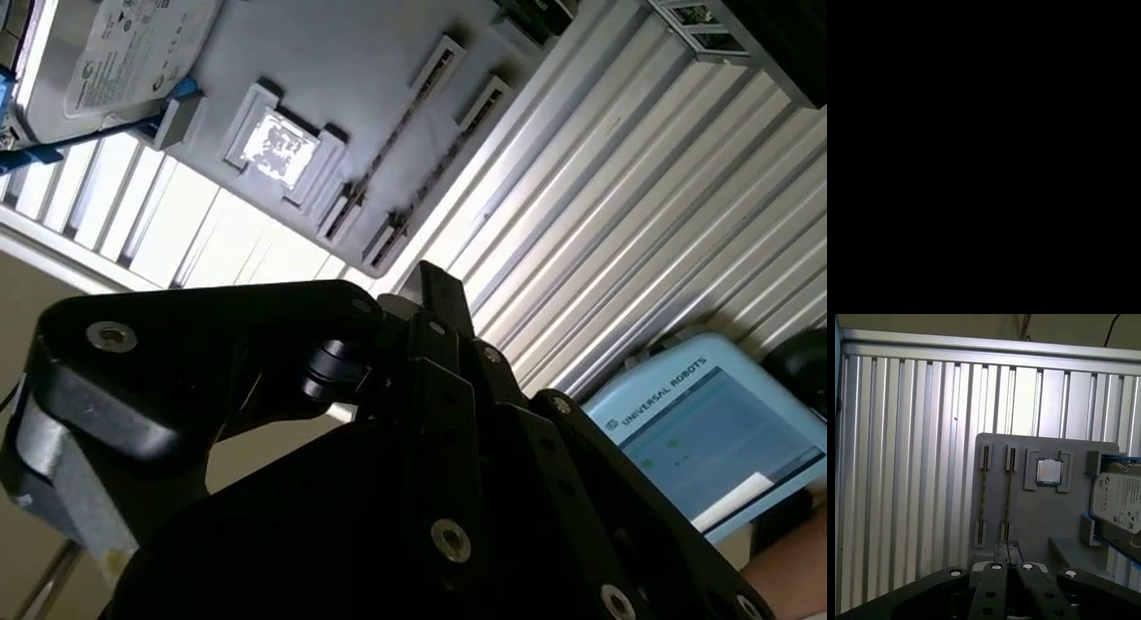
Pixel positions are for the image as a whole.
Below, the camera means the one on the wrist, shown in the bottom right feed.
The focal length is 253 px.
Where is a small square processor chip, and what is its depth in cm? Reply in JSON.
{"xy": [1048, 471], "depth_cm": 35.0}
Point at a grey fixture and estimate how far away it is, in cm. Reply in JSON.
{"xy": [1039, 524], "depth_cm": 36.6}
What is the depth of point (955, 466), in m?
0.37
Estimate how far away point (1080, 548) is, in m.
0.37
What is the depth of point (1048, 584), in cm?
9.6
